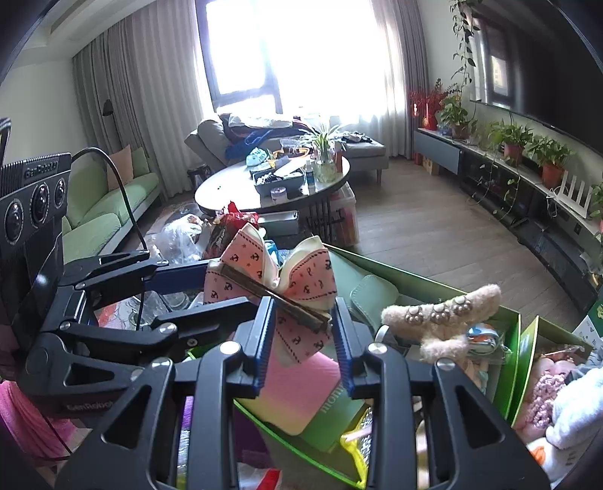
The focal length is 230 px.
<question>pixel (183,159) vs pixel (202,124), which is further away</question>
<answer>pixel (183,159)</answer>
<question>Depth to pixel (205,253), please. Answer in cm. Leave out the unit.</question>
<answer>63.4</answer>
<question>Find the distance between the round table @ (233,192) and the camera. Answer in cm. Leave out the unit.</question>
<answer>95.1</answer>
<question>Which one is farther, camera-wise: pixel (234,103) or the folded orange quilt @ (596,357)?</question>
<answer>folded orange quilt not found</answer>
